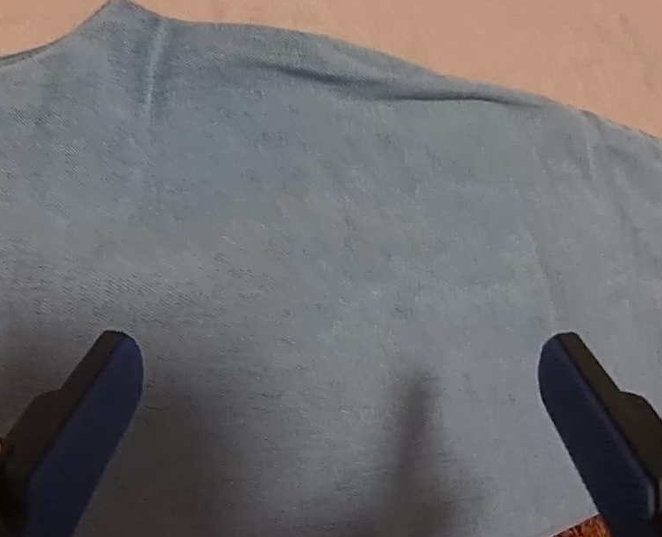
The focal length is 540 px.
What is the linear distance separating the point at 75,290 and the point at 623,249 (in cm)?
22.1

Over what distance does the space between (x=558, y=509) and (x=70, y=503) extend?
16.6cm

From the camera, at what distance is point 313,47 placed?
18.1 centimetres

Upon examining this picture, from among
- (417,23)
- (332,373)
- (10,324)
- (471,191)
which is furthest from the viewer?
(417,23)

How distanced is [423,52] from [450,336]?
5.27 inches

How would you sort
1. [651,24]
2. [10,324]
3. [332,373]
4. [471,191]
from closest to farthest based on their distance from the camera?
[10,324], [332,373], [471,191], [651,24]

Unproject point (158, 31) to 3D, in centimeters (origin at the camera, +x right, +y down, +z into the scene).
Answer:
(-6.1, -8.1, 16.8)

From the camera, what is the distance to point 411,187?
193mm

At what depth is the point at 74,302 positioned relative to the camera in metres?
0.142

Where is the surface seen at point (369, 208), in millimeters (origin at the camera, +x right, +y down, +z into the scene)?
(13, -21, 184)

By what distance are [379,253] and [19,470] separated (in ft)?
0.438

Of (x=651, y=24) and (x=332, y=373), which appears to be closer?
(x=332, y=373)

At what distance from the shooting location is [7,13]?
16.7 centimetres

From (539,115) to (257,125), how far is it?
0.429 ft

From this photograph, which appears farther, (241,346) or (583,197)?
(583,197)

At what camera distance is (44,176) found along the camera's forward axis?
5.87 inches

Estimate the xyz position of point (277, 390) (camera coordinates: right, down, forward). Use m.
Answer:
(-0.016, 0.036, 0.154)

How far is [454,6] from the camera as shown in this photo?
253 mm

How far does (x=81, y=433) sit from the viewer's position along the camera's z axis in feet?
0.280

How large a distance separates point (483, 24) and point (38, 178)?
0.748ft

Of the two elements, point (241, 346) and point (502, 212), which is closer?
point (241, 346)

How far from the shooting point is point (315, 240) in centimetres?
17.4

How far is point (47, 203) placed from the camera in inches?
5.81
